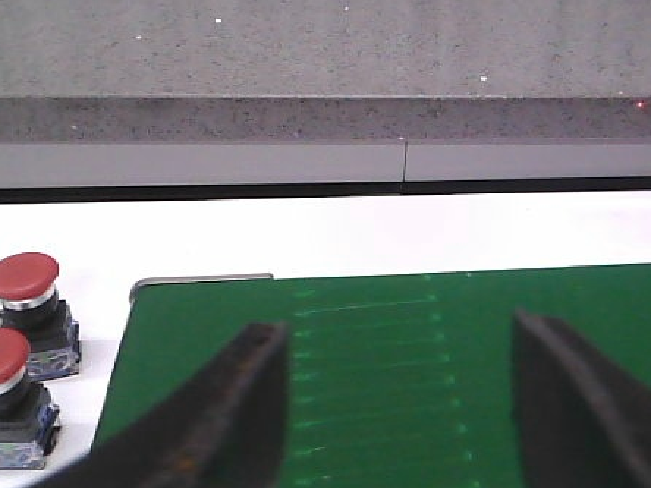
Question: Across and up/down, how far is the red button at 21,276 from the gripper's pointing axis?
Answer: It's 20.7 centimeters left and 11.1 centimeters down in the gripper's frame.

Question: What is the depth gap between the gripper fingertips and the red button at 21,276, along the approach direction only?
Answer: 27.4 centimeters more.

